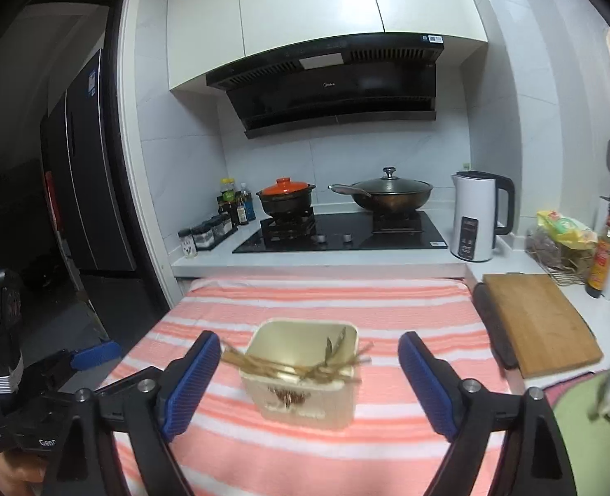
**Question:** Determine whether the surface at <386, 202> or the surface at <394, 161> is closer to the camera.
**Answer:** The surface at <386, 202>

**Question:** How far does the surface at <322, 449> sit from the surface at <481, 403>?
**Answer:** 33 cm

**Question:** depth of the surface at <139, 150>
**Answer:** 72 cm

**Question:** Compare the depth of the surface at <481, 403> and the surface at <322, 449>. Which is farther?
**Answer:** The surface at <322, 449>

**Question:** the depth at the surface at <103, 148>?
**Answer:** 71 cm

**Question:** Tell me the distance from the viewpoint to the surface at <196, 77>.
**Answer:** 78 cm

